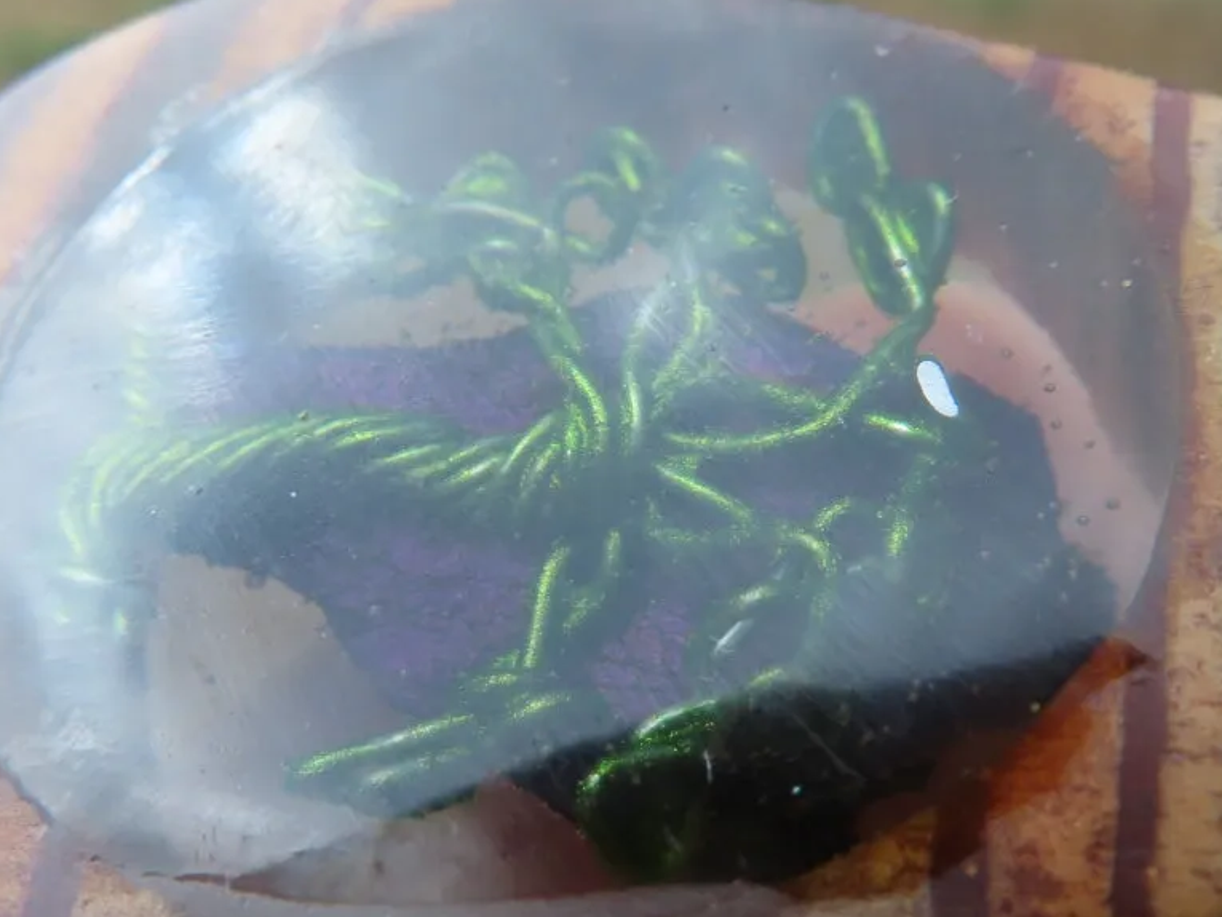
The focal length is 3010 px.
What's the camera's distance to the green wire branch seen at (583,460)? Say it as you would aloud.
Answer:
seven centimetres
